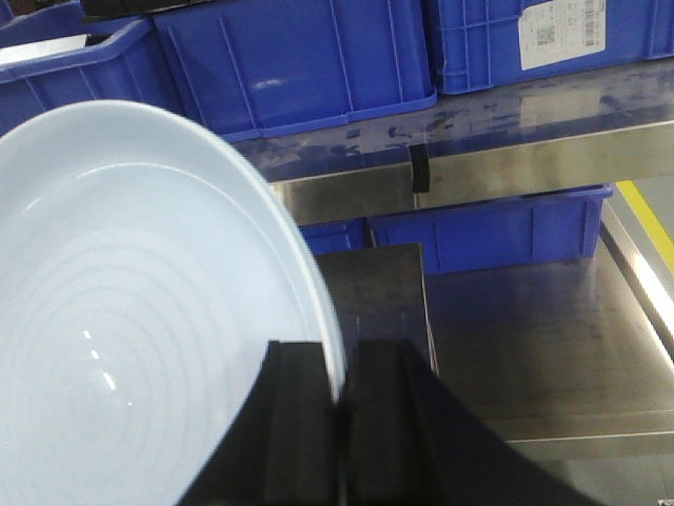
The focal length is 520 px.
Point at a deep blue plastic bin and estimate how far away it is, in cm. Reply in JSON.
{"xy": [263, 67], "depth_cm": 64.0}
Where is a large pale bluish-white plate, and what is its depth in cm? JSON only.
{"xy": [155, 264], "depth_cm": 15.9}
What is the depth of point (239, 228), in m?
0.15
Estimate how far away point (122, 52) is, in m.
0.57
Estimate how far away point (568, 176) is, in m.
0.53
